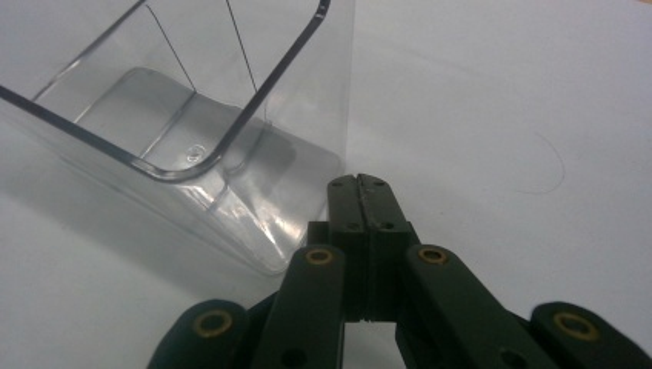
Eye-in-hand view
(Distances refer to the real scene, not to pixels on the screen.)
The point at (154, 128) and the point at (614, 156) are 21.2 centimetres apart.
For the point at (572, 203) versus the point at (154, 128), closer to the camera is the point at (572, 203).
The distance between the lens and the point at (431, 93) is 16.6 centimetres.
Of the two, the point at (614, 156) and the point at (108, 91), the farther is the point at (108, 91).
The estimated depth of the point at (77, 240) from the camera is 13.7 centimetres.
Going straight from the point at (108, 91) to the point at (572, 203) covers 22.5 centimetres.
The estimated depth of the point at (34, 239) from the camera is 13.8 centimetres.
